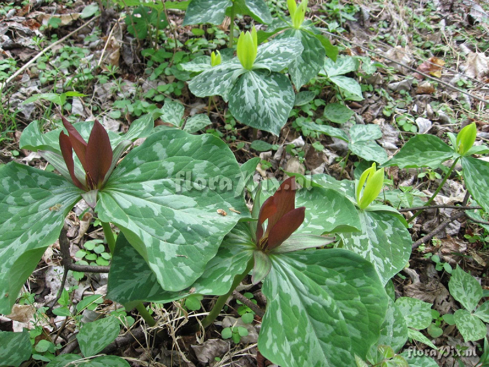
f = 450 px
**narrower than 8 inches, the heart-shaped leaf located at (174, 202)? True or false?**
True

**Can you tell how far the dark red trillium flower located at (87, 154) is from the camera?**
~11.6 inches

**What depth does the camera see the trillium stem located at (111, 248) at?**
~13.2 inches

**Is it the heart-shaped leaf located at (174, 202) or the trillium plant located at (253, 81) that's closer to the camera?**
The heart-shaped leaf

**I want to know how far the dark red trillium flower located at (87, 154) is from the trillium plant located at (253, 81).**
~9.4 inches

